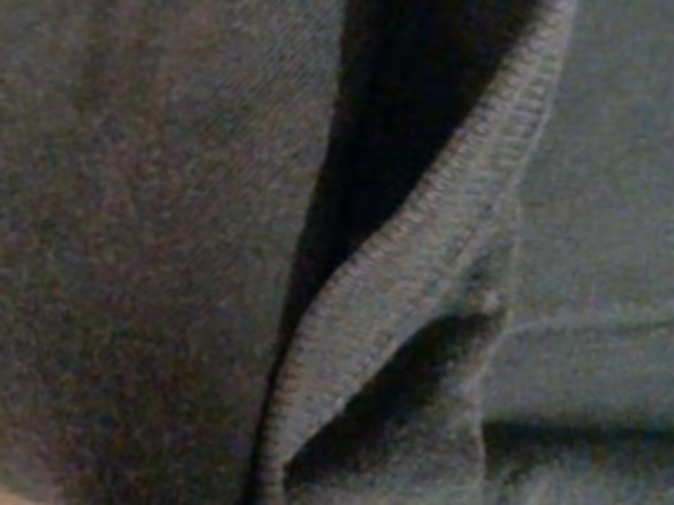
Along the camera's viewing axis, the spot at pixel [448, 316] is 155 millimetres out.
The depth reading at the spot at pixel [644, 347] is 163 millimetres.
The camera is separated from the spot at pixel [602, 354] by 163 millimetres.
